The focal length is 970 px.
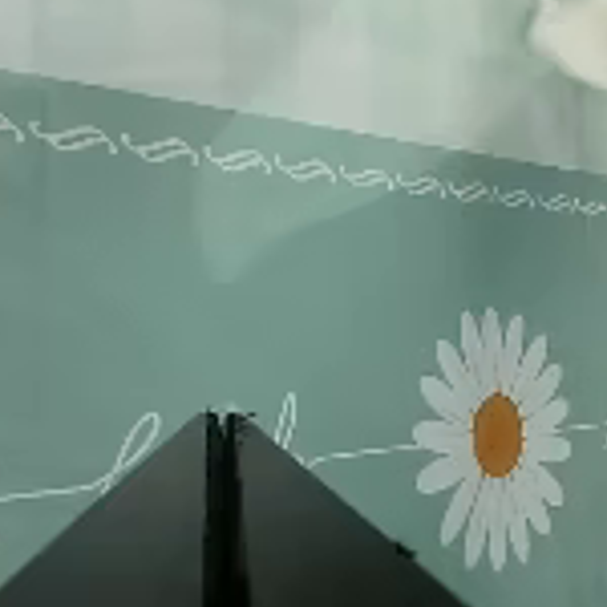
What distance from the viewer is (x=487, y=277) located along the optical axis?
1.505ft

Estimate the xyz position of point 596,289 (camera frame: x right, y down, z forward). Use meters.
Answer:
(0.153, -0.007, 0.522)

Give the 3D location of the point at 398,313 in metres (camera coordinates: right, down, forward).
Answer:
(0.040, 0.004, 0.415)

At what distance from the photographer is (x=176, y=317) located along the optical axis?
0.336 meters

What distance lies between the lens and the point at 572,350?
50.3cm

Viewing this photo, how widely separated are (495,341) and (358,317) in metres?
0.092

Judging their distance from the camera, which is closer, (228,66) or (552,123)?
(228,66)

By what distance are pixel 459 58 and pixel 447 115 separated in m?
0.030

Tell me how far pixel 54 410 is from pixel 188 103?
120mm

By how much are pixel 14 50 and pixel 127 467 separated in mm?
139

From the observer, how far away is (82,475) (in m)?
0.307

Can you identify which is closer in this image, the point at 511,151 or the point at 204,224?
the point at 204,224

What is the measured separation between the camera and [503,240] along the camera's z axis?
0.470 m

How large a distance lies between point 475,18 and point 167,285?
22.2 cm

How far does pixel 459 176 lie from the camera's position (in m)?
0.450

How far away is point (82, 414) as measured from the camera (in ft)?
1.012

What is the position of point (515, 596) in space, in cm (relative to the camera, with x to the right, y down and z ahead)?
(9.8, 13.6, 45.9)

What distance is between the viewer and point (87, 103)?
0.317m

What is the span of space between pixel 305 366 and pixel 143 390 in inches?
2.96

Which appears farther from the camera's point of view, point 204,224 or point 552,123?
point 552,123

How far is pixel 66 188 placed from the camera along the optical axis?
0.310m
